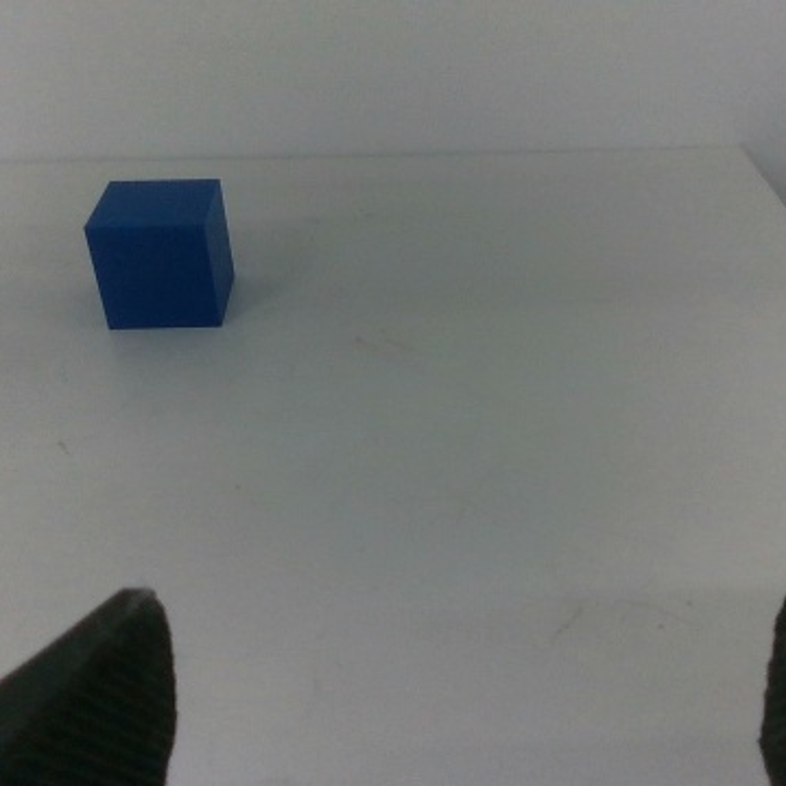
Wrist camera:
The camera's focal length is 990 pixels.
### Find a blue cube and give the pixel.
(158, 252)

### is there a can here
No.

